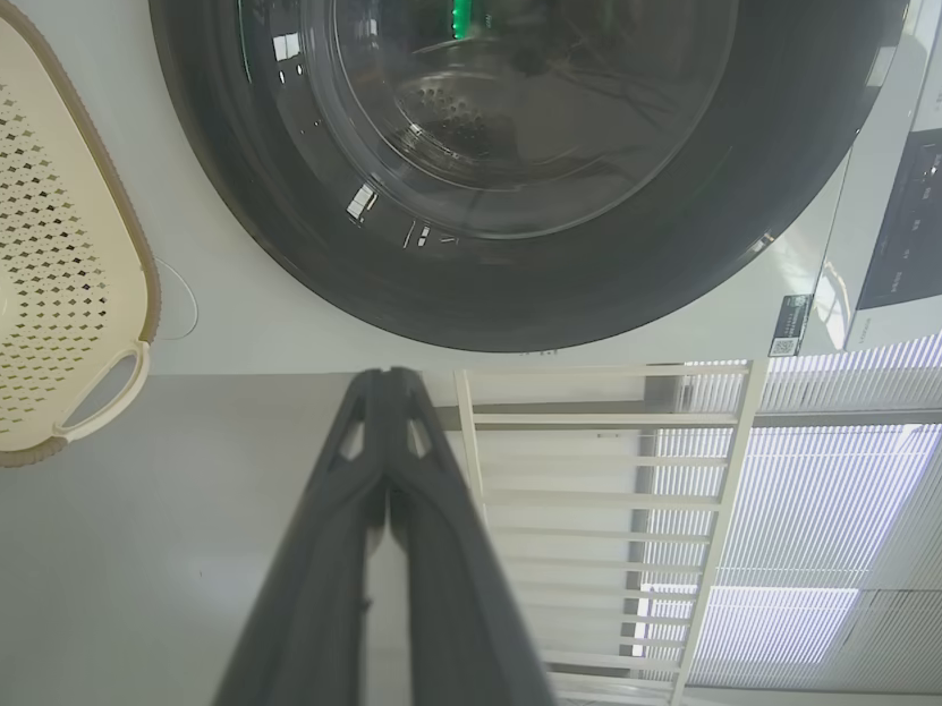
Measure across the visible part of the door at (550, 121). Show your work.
Actual span ≈ 44.1 cm
Opposite edges: (180, 121), (864, 121)
Span in the image = 864 - 180 = 684 px
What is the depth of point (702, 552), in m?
1.807
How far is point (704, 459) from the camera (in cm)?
160.0
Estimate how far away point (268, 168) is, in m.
0.406
